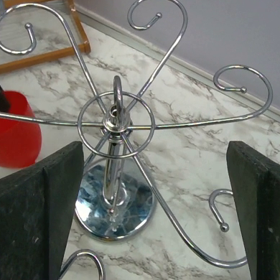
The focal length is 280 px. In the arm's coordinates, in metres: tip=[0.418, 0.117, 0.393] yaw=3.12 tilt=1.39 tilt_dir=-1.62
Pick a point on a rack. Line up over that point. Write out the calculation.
Rack: pixel (114, 126)
Spot straight below the gripper: (127, 228)
Gap right in the picture ≈ -0.024 m
Gap up in the picture ≈ 0.033 m
Picture right, in the arm's axes = (cos(yaw), sin(yaw)) = (cos(3.12), sin(3.12)) = (-1.000, 0.022)
Picture up, in the arm's axes = (-sin(yaw), cos(yaw)) = (-0.022, -1.000)
Move = gap right × picture right + gap up × picture up = -0.024 × (-1.000, 0.022) + 0.033 × (-0.022, -1.000) = (0.023, -0.034) m
New position = tip + move = (0.418, 0.117) + (0.023, -0.034) = (0.441, 0.083) m
Distance to move = √(0.023² + (-0.034)²) = 0.041 m
Already lined up (within 0.02 m)? 0.041 ≥ 0.02, so no
